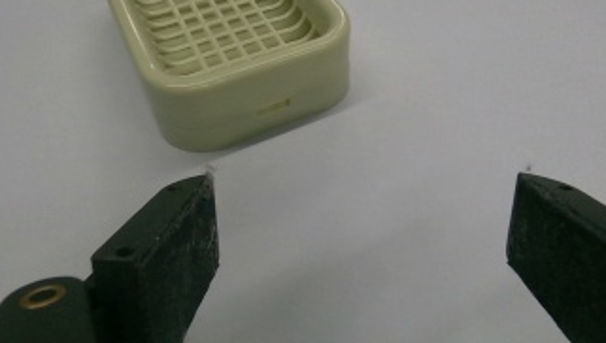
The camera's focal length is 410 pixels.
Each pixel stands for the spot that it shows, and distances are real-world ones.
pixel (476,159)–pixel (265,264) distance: 9.4 cm.
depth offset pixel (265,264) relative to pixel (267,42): -4.4 cm.
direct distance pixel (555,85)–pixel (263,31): 13.9 cm.
